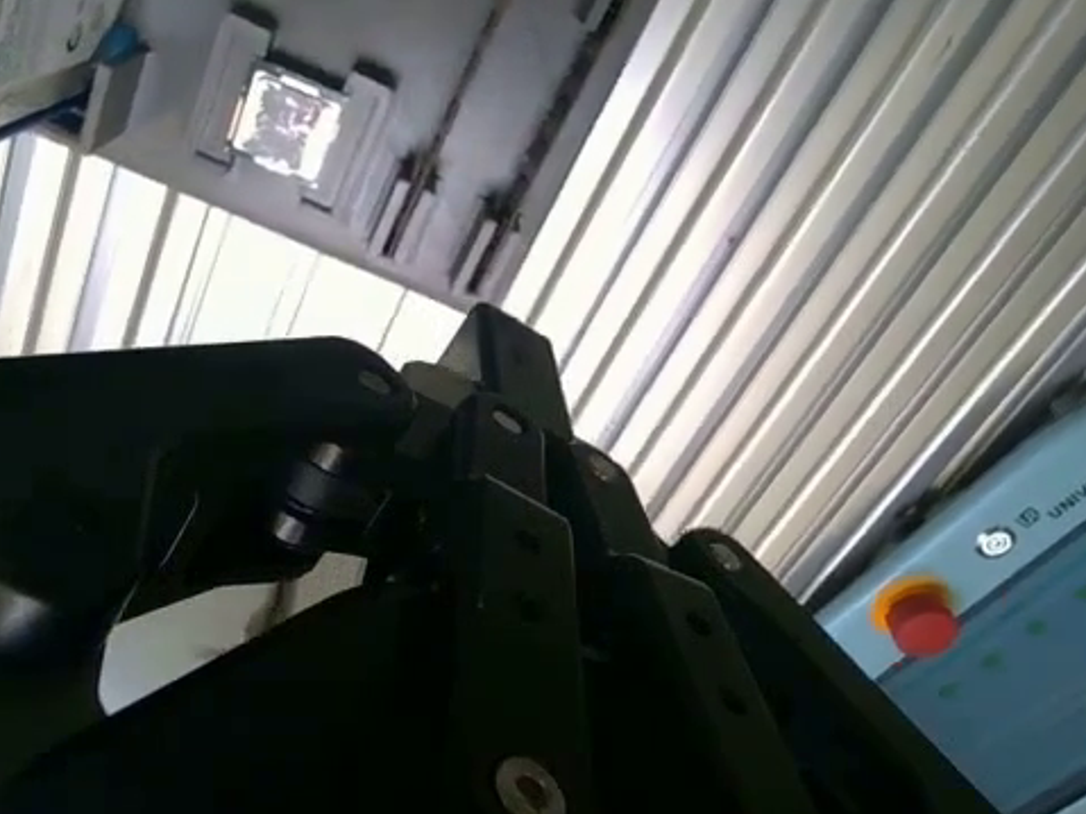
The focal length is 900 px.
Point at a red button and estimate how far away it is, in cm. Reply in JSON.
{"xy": [923, 622], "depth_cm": 40.7}
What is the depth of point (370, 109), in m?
0.330
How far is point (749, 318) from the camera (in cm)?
38.7
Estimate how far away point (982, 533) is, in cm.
40.4
